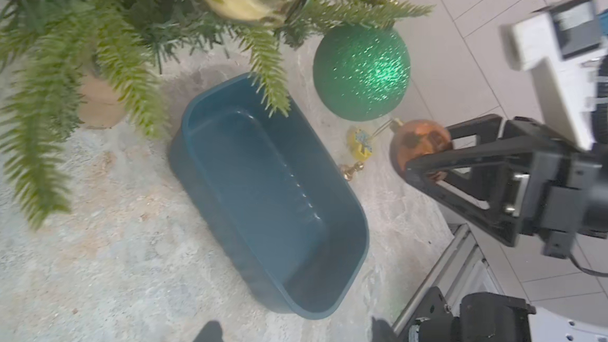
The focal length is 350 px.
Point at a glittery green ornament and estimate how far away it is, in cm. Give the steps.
Position in the image: (360, 59)
Edge pixels: (313, 69), (409, 78)
Size in the image = √((409 − 313)² + (78 − 69)²) = 96 px
Real size ≈ 5.4 cm
Depth = focal length × real size ÷ size in the image = 350 × 5.4 ÷ 96 = 19.7 cm
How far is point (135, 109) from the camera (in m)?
0.155
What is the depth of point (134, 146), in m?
0.349
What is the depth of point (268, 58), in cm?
18.4
